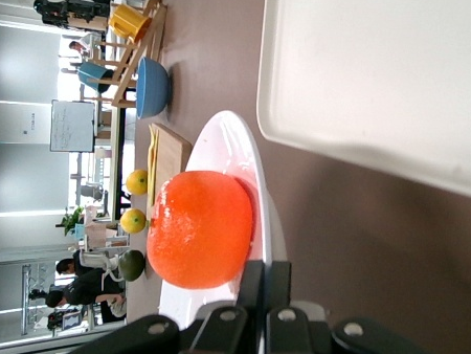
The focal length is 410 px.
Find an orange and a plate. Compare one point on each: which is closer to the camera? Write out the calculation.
Orange: pixel (200, 234), depth: about 22.1 cm
Plate: pixel (225, 148), depth: about 26.1 cm
Comparison: 22.1 < 26.1
Closer: orange
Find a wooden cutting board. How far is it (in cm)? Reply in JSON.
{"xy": [172, 150], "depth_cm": 75.0}
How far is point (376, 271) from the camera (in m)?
0.255
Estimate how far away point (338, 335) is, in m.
0.108
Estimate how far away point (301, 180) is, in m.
0.343
